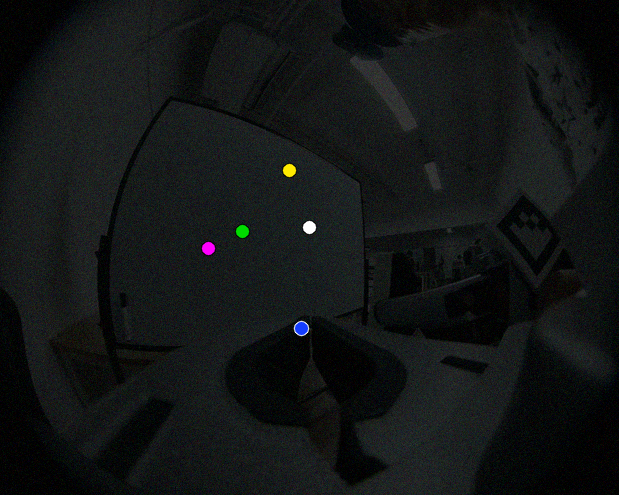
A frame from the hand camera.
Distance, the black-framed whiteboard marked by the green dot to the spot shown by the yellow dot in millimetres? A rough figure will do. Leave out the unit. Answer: 359
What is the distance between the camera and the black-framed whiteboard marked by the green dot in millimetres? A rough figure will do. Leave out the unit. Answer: 468
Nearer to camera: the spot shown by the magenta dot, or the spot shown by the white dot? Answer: spot shown by the magenta dot
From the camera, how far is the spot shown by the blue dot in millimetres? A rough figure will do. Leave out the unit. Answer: 89
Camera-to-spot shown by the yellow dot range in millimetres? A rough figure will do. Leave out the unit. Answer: 618
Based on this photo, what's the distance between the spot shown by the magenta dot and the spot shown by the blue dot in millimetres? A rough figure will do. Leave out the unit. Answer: 435
